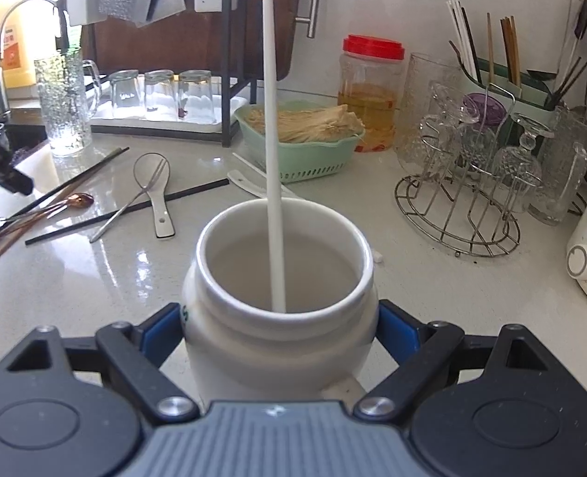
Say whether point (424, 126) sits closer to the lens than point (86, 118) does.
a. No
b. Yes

b.

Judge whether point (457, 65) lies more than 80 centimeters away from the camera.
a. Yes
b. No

b.

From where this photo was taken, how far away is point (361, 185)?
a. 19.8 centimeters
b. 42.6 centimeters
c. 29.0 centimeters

b.

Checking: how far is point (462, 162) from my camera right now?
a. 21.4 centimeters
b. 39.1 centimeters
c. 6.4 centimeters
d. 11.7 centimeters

b.

